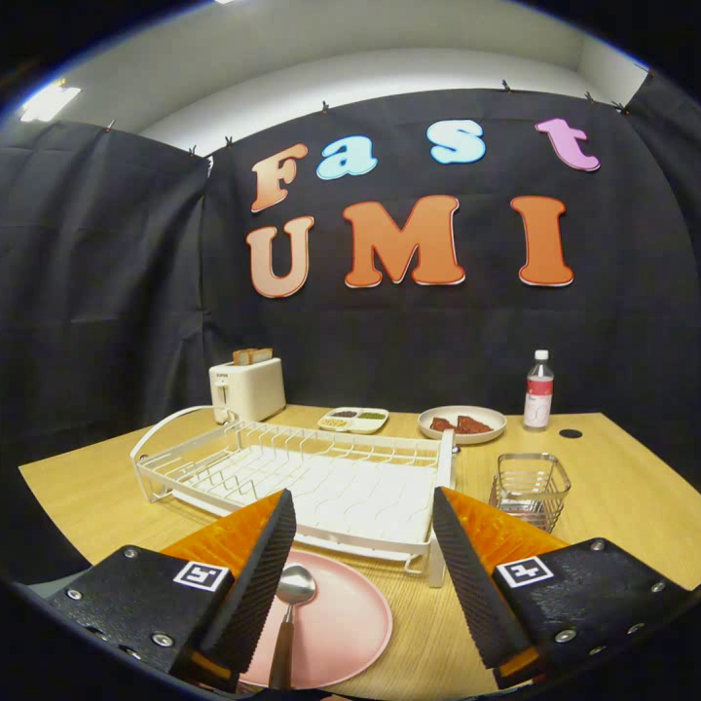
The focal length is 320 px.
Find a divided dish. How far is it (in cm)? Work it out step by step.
Location: (352, 419)
Edges: (318, 420), (387, 420)
Span in pixels = 387 - 318 = 69 px
Actual span: about 15.4 cm
Depth = focal length * actual span / span in pixels = 320 * 15.4 / 69 = 71.4 cm
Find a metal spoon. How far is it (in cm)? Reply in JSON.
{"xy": [293, 597], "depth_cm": 19.3}
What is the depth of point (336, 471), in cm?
46.4
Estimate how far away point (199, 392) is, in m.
1.050
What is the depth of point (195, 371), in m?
1.048
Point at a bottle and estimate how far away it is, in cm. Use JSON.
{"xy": [539, 390], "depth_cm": 56.8}
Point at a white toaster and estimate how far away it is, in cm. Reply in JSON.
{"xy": [246, 387], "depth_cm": 67.3}
